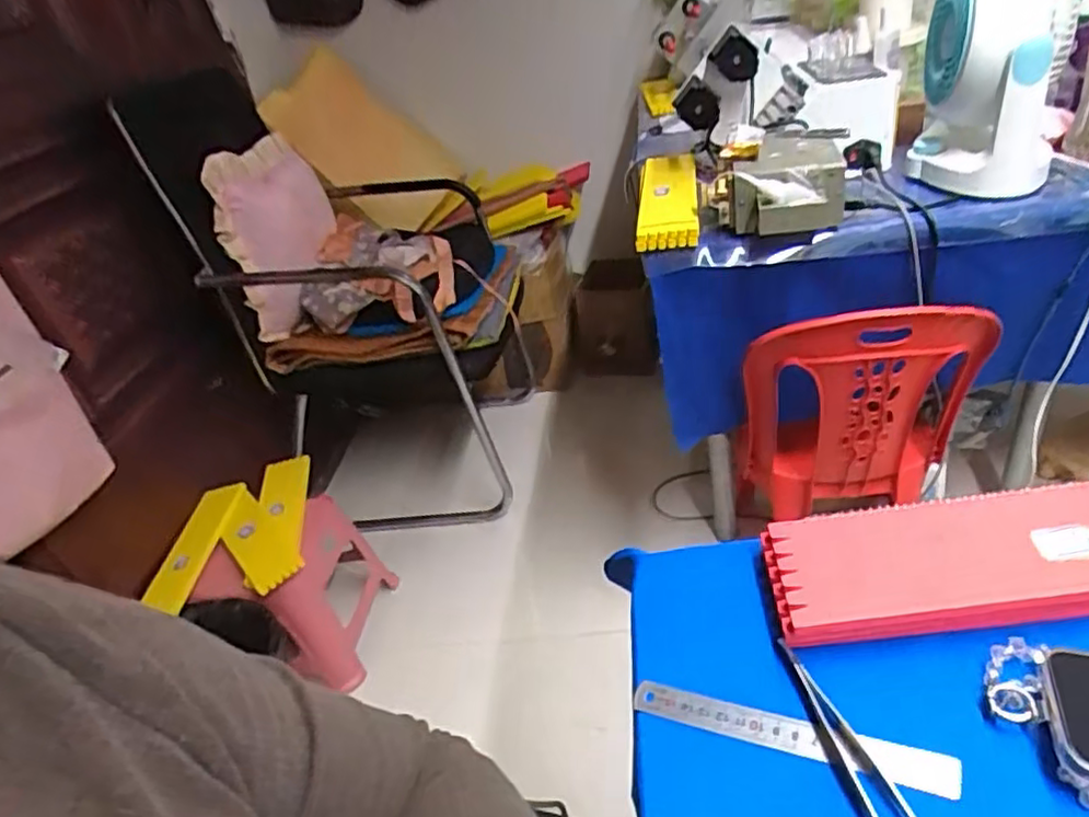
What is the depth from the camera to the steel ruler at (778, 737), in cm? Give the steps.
Edges: (635, 689), (961, 780)
Physical size across the view ≈ 18.4 cm
Size in pixels = sqrt((961 - 635)^2 + (780 - 689)^2) = 338 px
Focal length ≈ 700 px
Depth = focal length * physical size / size in pixels = 700 * 18.4 / 338 = 38.1 cm
